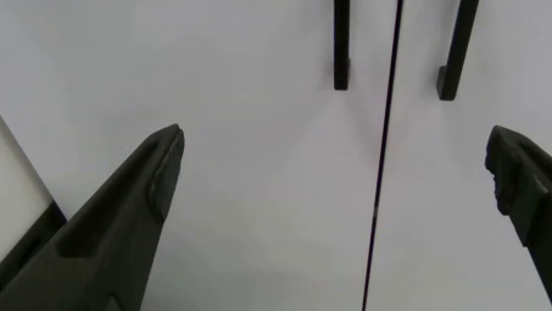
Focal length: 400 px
**Question:** Say how far the surface at (x=237, y=98) is from the surface at (x=121, y=50). In centimetres, please.
**Answer:** Looks like 10.6 cm.

**Question:** I need the actual distance from the surface at (x=221, y=25) to the surface at (x=42, y=132), not the on-screen one. In centimetres, please.
**Answer:** They're about 25.1 cm apart.

**Question:** What is the Euclidean distance between the surface at (x=124, y=126) and the surface at (x=26, y=98)? In centimetres, please.
**Answer:** My estimate is 10.0 cm.

**Question:** Depth-wise, which is further back, the surface at (x=42, y=132) or the surface at (x=237, y=98)?
**Answer:** The surface at (x=42, y=132) lies farther out.

**Question:** how far away is the surface at (x=221, y=25) from the camera in this shot
In centimetres, please.
**Answer:** Roughly 31.5 cm from the viewpoint.

**Question:** 23 cm — is the surface at (x=488, y=189) closer than that to the camera? Answer yes or no.
**Answer:** no

